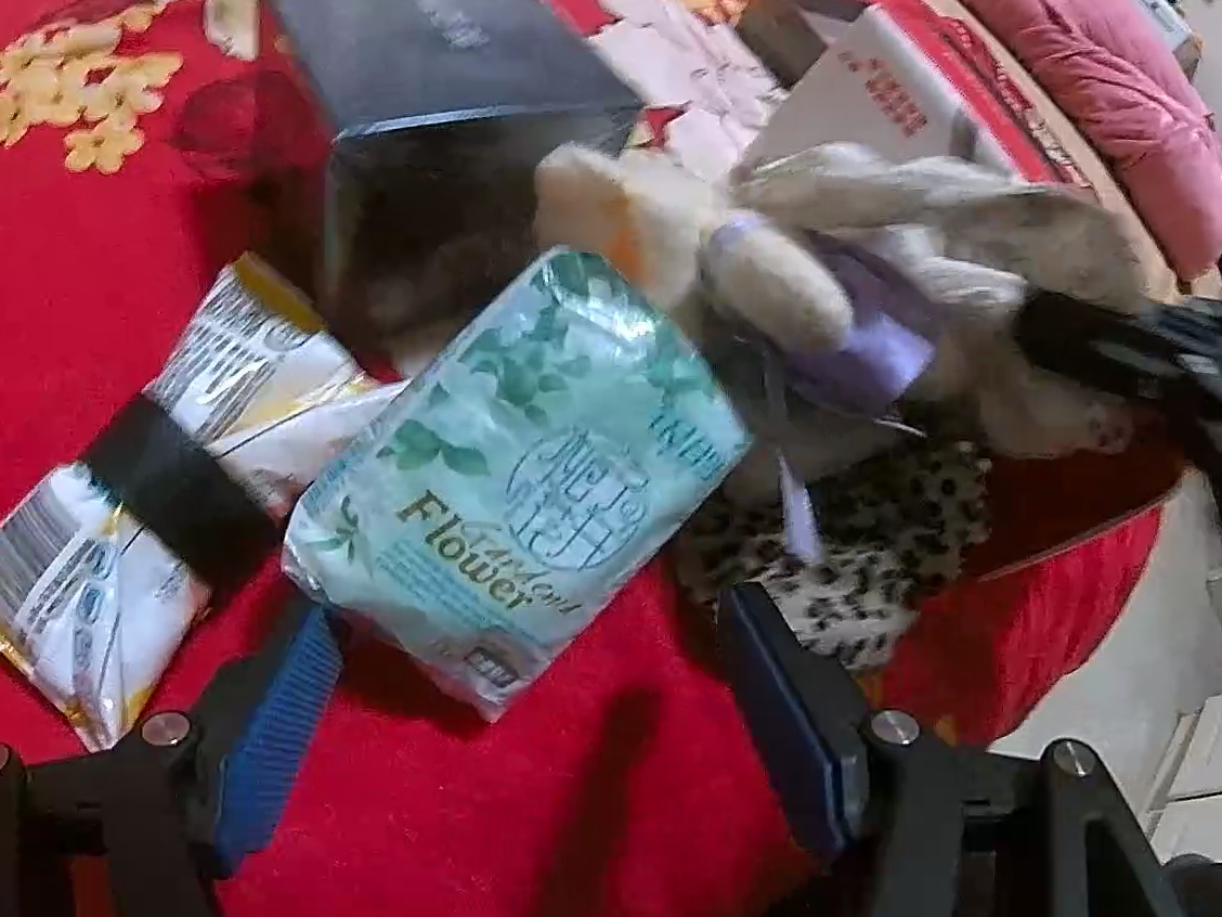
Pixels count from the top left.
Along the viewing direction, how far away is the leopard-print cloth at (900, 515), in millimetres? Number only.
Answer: 151
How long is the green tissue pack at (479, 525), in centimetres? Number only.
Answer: 7.4
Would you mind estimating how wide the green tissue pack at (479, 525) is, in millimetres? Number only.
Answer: 51
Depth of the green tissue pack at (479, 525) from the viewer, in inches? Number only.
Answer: 4.2
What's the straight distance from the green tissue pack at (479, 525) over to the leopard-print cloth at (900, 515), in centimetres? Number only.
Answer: 11.1
